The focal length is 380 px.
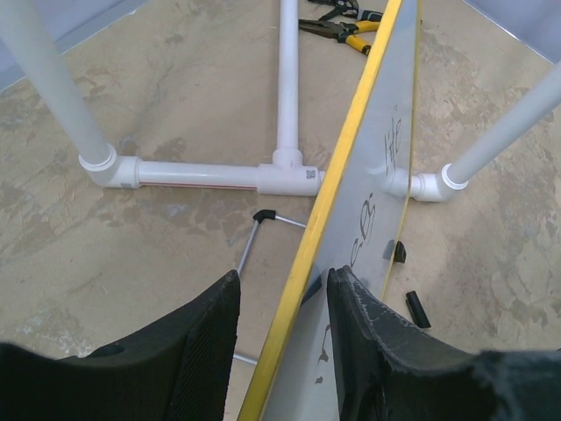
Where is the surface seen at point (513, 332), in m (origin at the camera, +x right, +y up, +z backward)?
(0.265, -0.139, -0.404)

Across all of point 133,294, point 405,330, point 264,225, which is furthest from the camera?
point 264,225

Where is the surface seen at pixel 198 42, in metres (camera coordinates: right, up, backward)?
(-0.107, 0.221, -0.506)

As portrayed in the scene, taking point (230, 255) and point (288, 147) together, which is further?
point (288, 147)

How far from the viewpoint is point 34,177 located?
0.41 metres

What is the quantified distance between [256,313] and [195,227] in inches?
4.40

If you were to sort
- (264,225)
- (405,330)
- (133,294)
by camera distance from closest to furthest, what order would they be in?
(405,330) → (133,294) → (264,225)

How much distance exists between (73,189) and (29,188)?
4.2 centimetres

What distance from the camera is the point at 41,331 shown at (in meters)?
0.36

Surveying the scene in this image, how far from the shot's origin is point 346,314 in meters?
0.10

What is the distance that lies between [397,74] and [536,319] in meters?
0.38

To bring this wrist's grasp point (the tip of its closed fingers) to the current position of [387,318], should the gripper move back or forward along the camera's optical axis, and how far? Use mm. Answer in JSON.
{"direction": "back", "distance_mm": 55}

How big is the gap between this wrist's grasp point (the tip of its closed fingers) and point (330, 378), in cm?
7.5

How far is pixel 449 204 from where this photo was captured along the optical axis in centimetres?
45.6

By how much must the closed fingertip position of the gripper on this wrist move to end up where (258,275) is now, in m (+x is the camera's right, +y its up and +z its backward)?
(-0.027, -0.043, -0.253)

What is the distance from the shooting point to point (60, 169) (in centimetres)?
42.0

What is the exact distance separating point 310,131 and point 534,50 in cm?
42.5

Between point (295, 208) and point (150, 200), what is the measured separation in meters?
0.16

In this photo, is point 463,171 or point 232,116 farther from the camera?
point 232,116

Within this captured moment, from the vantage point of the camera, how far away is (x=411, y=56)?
223 millimetres

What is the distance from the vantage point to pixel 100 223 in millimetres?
403

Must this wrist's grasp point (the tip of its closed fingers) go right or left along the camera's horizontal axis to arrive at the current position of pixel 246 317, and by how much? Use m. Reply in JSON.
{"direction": "left", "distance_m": 0.038}

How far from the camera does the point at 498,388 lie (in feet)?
0.10

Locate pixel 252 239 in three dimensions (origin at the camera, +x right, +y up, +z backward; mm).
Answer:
(-29, -32, -414)

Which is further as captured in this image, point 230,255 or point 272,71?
point 272,71

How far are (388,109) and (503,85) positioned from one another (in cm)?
46.5

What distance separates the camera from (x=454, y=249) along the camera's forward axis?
0.43m
